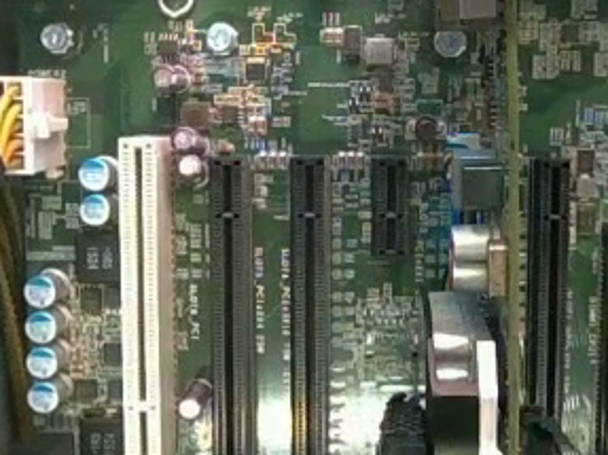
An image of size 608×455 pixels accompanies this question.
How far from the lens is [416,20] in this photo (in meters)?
0.209

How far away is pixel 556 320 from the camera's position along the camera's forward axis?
0.213 m

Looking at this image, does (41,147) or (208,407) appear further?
(208,407)

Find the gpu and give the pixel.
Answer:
(462, 367)

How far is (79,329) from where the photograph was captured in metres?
0.229

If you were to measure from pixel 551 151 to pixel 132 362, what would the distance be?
11.9 cm

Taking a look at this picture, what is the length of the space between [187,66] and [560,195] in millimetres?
101

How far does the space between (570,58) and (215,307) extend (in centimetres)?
11.3

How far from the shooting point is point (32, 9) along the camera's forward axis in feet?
0.720

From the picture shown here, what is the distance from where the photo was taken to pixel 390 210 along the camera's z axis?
213mm

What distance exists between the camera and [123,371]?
218 millimetres

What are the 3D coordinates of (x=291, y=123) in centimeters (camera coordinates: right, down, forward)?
(-0.3, -2.7, 21.7)

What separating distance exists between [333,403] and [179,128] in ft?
0.271

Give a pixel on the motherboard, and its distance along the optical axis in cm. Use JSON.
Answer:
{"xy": [323, 81], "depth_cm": 21.5}

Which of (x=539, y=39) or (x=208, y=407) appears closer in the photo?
(x=539, y=39)

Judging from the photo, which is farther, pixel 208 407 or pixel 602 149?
pixel 208 407

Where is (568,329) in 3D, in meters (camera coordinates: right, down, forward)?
(0.070, 0.027, 0.215)

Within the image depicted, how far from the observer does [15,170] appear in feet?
0.660

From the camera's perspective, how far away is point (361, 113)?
0.704ft
